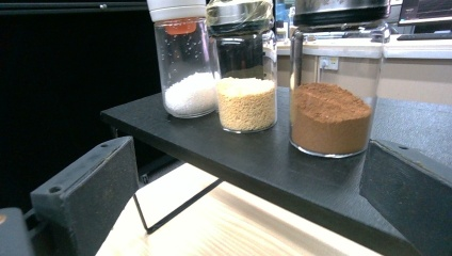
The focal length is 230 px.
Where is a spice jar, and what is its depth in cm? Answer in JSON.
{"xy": [239, 18], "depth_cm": 17.2}
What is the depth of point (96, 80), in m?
1.137
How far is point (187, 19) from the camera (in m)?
0.218
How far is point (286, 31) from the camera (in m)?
1.944
